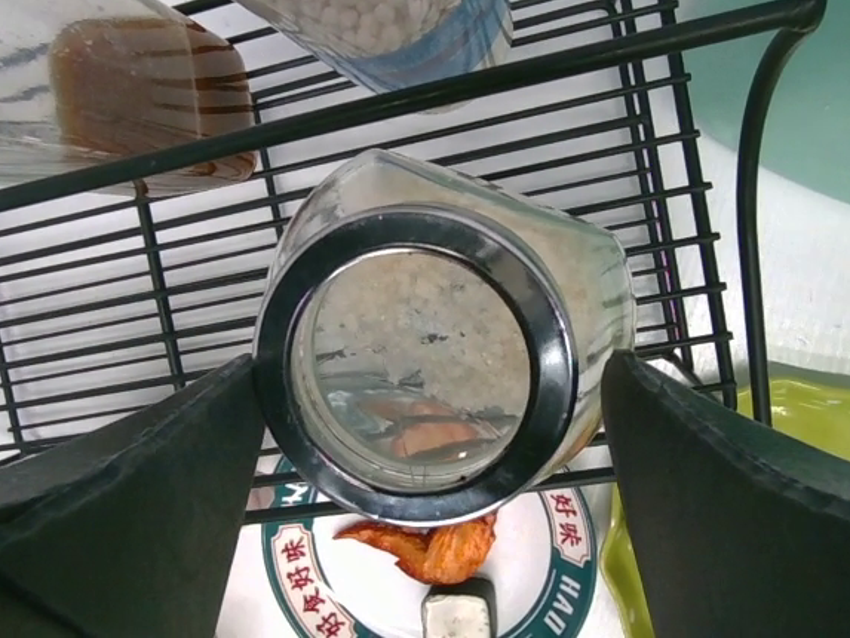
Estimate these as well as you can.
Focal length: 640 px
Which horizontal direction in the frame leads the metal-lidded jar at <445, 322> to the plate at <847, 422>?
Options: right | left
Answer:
right
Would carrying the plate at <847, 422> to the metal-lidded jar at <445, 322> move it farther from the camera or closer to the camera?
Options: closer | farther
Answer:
closer
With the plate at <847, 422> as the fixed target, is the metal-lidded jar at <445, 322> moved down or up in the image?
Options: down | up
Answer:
down
